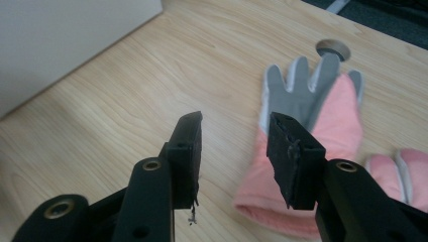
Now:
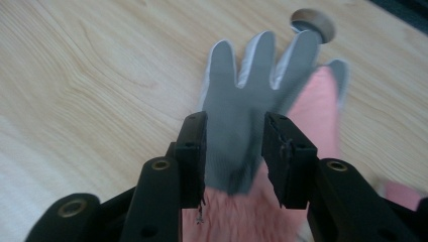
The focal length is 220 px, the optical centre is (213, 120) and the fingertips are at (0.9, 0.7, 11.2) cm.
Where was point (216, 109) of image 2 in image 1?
[276, 106]
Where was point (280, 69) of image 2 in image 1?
[314, 79]
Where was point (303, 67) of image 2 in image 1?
[329, 77]
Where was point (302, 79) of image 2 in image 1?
[329, 84]
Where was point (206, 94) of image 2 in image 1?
[268, 97]
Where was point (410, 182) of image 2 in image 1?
[424, 152]
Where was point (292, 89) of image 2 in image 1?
[323, 91]
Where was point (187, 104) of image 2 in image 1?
[253, 107]
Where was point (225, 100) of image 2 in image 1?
[281, 100]
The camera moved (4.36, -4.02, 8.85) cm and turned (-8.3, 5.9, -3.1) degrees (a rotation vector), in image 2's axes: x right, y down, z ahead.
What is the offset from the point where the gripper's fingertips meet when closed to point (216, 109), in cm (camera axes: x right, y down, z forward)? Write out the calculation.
Match in image 1: (276, 106)
Lens distortion: small
Corrected for the turn = (276, 106) rotated by (8.3, -5.9, 3.1) degrees = (255, 77)
Disparity in x = 255 - 216 = 39 px
Pixels from centre = 255 - 213 = 42 px
Depth = (focal length × move right - pixels from centre × move ahead) / disparity = (220 × 4.36 - 42 × 8.85) / 39 = (959.2 - 371.7) / 39 = 587.5 / 39 = 15.1 cm
Right of the camera = (x - centre x) × depth / focal length = (216 - 213) × 15.1 / 220 = 0.2 cm
Down from the camera = (y - centre y) × depth / focal length = (109 - 120) × 15.1 / 220 = -0.8 cm
Offset = (right, down, depth) - fingertips = (0.2, -0.8, 15.1) - (0.9, 0.7, 11.2) = (-0.7, -1.5, 3.9) cm
If I closed now, would that point be between the fingertips? no
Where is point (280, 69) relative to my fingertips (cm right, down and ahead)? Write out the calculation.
Match in image 1: (314, 79)
Lens distortion: small
Corrected for the turn = (314, 79) rotated by (8.3, -5.9, 3.1) degrees = (294, 52)
Disparity in y = 52 - 69 = -17 px
Pixels from centre = 52 - 120 = -68 px
Depth = (focal length × move down - pixels from centre × move ahead) / disparity = (220 × (-4.02) - (-68) × 8.85) / (-17) = (-884.4 - (-601.8)) / (-17) = -282.6 / (-17) = 16.6 cm
Right of the camera = (x - centre x) × depth / focal length = (280 - 213) × 16.6 / 220 = 5.1 cm
Down from the camera = (y - centre y) × depth / focal length = (69 - 120) × 16.6 / 220 = -3.8 cm
Offset = (right, down, depth) - fingertips = (5.1, -3.8, 16.6) - (0.9, 0.7, 11.2) = (4.2, -4.5, 5.4) cm
If I closed now, would that point be between the fingertips? no
